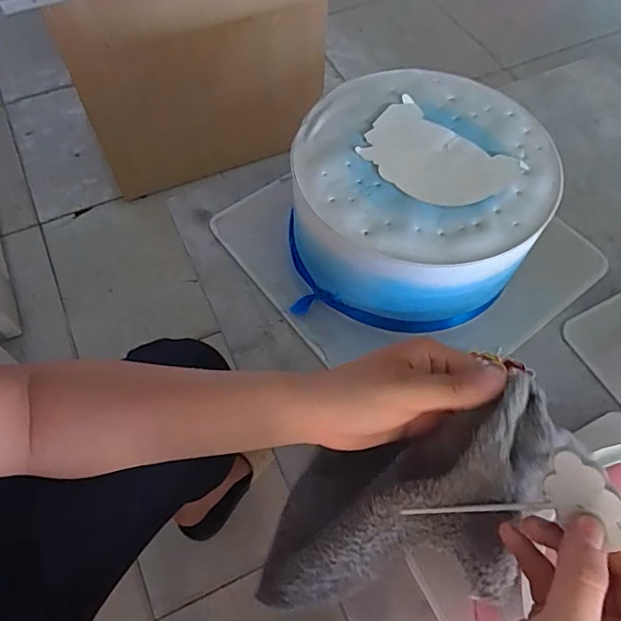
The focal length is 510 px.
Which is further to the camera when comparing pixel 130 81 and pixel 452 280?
pixel 130 81

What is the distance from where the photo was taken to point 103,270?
3.262 ft

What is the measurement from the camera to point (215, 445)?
320 mm

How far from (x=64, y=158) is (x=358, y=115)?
0.965m

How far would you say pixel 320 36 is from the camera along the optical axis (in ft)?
3.101

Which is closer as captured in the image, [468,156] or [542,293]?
[468,156]

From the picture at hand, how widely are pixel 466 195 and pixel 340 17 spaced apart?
1.341 metres

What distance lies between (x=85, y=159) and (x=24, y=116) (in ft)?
0.641

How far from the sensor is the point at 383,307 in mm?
399

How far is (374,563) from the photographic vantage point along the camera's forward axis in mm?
315

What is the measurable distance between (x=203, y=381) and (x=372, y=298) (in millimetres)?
147

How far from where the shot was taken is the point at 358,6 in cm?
150.0

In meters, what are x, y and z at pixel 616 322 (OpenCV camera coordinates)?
(0.260, 0.010, 0.440)

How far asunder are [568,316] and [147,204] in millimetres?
881

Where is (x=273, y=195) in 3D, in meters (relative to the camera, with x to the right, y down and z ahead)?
(-0.036, -0.112, 0.498)

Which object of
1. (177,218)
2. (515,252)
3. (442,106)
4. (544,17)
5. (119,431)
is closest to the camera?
(119,431)

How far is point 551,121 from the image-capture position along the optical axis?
1.816 feet

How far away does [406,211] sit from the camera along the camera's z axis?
1.202 feet

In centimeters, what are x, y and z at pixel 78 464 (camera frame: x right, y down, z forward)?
(-15.2, 10.1, 32.9)

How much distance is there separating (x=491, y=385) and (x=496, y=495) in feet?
0.171

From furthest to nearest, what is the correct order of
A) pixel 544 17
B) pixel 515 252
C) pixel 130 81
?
pixel 544 17 → pixel 130 81 → pixel 515 252

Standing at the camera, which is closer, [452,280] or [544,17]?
[452,280]

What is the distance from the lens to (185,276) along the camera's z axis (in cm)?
100.4
